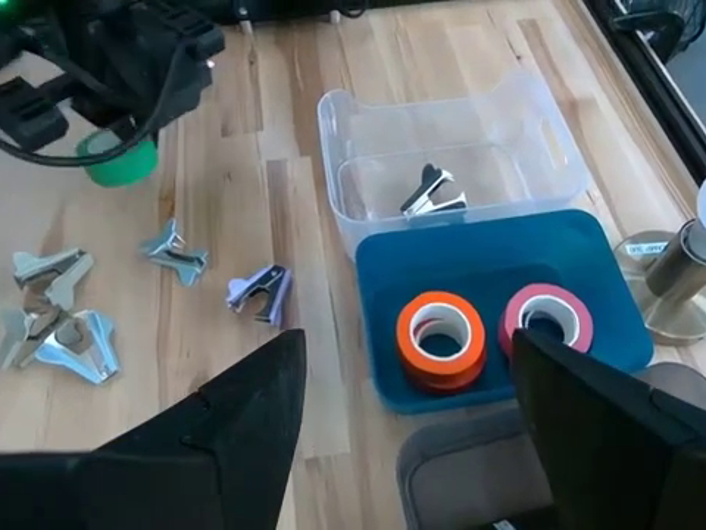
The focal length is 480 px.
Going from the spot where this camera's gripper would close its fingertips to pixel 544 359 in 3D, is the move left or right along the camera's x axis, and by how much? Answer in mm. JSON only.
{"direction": "right", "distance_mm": 21}

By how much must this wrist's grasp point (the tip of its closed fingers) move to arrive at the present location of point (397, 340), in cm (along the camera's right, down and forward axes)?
(1.7, 3.4, 22.0)

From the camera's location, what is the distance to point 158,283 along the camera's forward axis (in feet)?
1.358

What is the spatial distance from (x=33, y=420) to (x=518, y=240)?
39.6 centimetres

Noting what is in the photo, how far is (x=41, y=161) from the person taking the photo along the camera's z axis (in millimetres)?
352

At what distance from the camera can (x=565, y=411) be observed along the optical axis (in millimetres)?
80

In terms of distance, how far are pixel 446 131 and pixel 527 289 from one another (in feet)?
0.705

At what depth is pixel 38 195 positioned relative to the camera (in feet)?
1.525

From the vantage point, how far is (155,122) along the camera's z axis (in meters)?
0.341

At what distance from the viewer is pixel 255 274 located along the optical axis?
0.394 metres

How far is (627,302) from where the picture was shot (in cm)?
31.9

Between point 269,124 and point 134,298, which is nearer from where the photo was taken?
point 134,298

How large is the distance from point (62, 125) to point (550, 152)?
0.422 m

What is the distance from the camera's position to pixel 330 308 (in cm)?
39.6

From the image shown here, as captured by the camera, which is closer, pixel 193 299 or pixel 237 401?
pixel 237 401

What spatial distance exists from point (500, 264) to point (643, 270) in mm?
115

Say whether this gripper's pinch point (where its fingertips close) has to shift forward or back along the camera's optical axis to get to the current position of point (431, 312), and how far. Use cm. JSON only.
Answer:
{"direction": "forward", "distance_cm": 23.2}

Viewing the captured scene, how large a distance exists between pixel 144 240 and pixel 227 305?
105 millimetres

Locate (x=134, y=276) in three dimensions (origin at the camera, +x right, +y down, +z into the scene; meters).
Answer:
(-0.189, 0.010, 0.418)

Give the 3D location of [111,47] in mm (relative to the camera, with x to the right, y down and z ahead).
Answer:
(-165, -149, 329)

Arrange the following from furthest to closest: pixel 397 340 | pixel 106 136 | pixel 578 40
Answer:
1. pixel 578 40
2. pixel 106 136
3. pixel 397 340

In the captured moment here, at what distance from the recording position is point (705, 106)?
1690mm

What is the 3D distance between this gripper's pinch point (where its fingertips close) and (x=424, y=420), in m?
0.264

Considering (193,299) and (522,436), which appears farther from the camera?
(193,299)

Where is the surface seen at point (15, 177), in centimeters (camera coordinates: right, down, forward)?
(-33.2, -8.6, 47.6)

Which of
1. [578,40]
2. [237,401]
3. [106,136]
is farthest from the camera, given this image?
[578,40]

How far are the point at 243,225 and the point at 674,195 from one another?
409 millimetres
